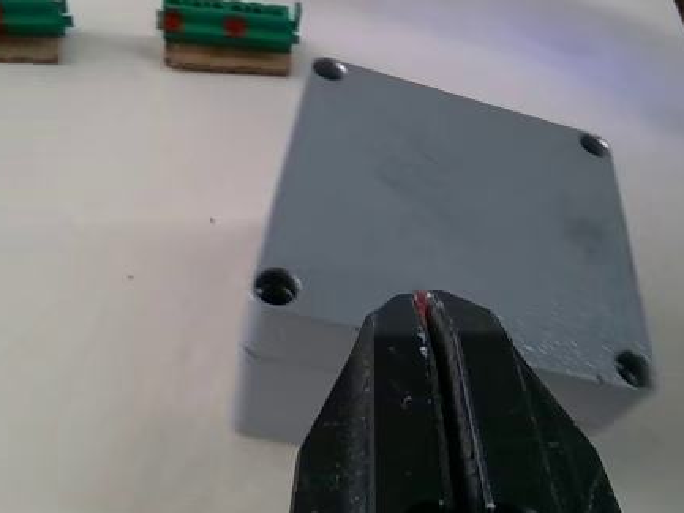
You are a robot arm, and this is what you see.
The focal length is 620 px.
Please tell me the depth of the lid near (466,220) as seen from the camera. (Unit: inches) Approx. 5.0in.
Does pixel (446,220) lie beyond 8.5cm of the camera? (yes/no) Yes.
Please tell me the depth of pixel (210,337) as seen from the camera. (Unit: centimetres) Approx. 15.9cm.
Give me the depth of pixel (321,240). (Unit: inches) Approx. 4.6in.
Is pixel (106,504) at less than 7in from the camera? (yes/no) Yes.
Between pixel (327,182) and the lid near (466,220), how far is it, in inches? Approx. 1.2in.
